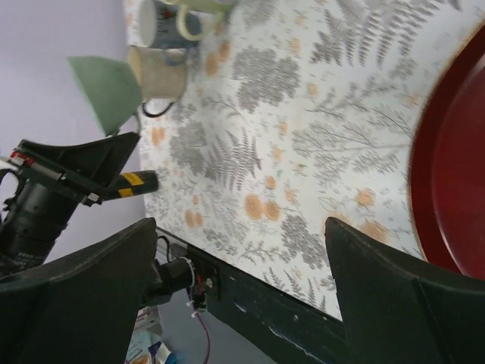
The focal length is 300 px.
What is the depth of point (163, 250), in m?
0.754
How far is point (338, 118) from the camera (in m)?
0.314
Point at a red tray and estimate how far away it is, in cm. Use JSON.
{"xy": [449, 151], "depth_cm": 23.5}
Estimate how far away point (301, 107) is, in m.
0.349
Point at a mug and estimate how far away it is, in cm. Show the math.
Location: (157, 17)
Endpoints: (150, 47), (177, 14)
Span in pixels = sqrt((177 - 150)^2 + (47 - 14)^2) = 43 px
Actual span ≈ 6.3 cm
Distance = focal length * actual span / span in pixels = 300 * 6.3 / 43 = 44.0 cm
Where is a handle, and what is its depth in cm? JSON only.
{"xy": [184, 11], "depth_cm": 38.0}
